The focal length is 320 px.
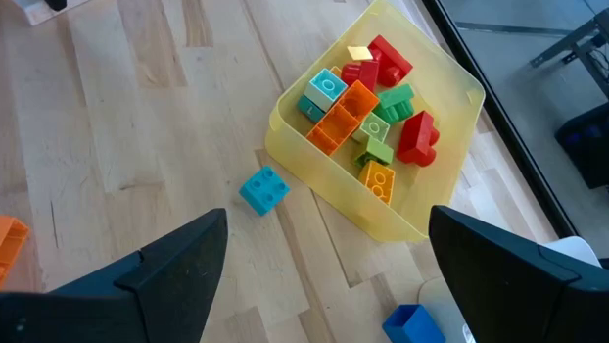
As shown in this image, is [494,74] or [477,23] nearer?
[494,74]

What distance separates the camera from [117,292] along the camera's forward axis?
57 mm

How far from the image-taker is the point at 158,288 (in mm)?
64

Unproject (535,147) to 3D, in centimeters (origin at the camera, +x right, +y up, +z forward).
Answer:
(157.3, 16.3, 214.5)

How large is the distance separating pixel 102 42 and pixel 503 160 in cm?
54.0

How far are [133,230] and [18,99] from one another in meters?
0.140

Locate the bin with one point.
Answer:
(289, 106)

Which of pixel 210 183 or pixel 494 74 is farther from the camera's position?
pixel 494 74

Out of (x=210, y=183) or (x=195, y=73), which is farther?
(x=195, y=73)

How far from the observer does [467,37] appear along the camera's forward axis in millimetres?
2379

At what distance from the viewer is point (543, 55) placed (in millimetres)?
2614

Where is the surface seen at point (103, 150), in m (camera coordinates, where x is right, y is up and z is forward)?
(-0.167, 0.017, 0.263)

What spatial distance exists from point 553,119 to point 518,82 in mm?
381

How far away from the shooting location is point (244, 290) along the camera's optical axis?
0.868ft

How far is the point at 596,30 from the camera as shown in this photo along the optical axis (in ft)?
7.817

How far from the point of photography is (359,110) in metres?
0.326

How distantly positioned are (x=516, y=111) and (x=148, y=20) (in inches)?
100.05

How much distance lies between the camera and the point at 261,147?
12.76 inches
